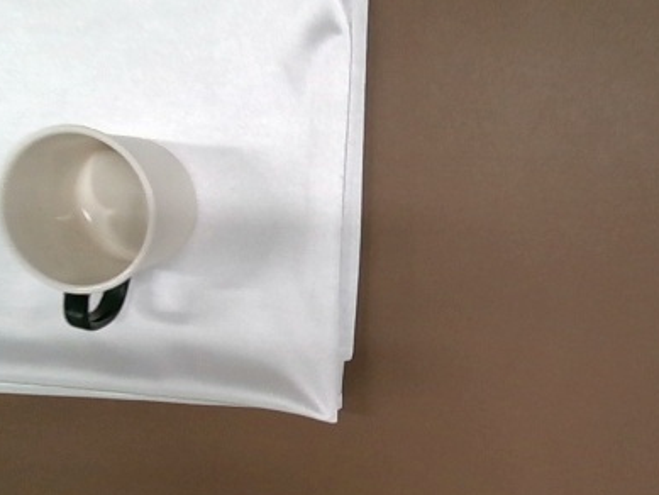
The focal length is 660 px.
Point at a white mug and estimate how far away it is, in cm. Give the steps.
Position in the image: (99, 205)
Opposite edges: (32, 268), (154, 140)
Apparent size = sqrt((154 - 32)**2 + (268 - 140)**2) = 177 px
True size ~ 11.1 cm
Depth = focal length * true size / apparent size = 660 * 11.1 / 177 = 41.4 cm
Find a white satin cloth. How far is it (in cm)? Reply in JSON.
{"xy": [188, 19], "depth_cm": 42.2}
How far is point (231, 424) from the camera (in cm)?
48.4
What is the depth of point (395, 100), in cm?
43.0
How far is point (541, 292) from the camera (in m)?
0.450
